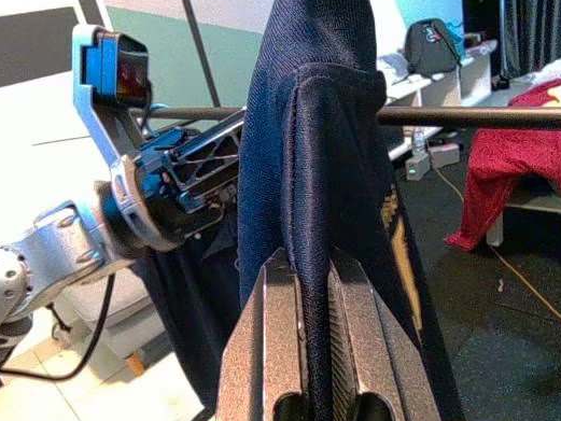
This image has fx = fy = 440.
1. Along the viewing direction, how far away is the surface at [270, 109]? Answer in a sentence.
The distance between the lens and the surface at [270, 109] is 11.9 cm.
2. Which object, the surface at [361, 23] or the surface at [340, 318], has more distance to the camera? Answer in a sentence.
Comparing the surface at [361, 23] with the surface at [340, 318], the object at greater depth is the surface at [361, 23].
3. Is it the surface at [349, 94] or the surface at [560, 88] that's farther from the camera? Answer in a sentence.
Between the surface at [349, 94] and the surface at [560, 88], the one lying at greater depth is the surface at [560, 88].
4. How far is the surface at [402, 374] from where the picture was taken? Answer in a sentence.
In this image, the depth of the surface at [402, 374] is roughly 7.1 cm.
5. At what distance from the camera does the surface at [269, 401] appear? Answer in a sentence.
The distance from the camera to the surface at [269, 401] is 6.4 cm.
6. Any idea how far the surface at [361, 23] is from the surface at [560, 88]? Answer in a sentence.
A string stretched from the surface at [361, 23] to the surface at [560, 88] would measure 148.6 cm.
